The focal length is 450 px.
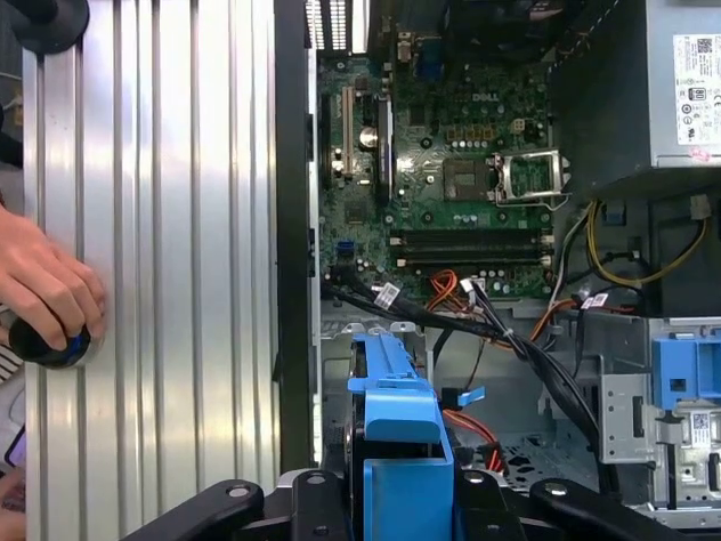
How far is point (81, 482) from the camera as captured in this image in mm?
458

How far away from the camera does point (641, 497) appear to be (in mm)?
319

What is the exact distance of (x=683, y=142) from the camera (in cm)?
31.7

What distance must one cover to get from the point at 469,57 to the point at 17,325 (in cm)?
47.9

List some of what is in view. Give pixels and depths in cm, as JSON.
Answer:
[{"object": "blue carrier", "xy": [395, 429], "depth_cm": 10.9}]

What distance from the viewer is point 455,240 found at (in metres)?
0.443

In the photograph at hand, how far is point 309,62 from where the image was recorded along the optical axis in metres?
0.298

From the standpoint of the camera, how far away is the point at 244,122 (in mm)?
469

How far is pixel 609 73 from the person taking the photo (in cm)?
36.3

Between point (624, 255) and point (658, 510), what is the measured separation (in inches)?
9.83

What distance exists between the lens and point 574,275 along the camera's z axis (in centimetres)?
46.2

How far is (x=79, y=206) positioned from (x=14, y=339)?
0.473 feet

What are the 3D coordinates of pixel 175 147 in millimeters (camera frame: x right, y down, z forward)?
(-192, -127, 467)

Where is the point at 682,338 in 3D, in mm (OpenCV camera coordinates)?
(218, 46, 304)

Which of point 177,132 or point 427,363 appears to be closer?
point 427,363

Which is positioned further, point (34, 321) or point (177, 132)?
point (177, 132)

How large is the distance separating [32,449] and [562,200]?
58.6cm

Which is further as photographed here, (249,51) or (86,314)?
(249,51)
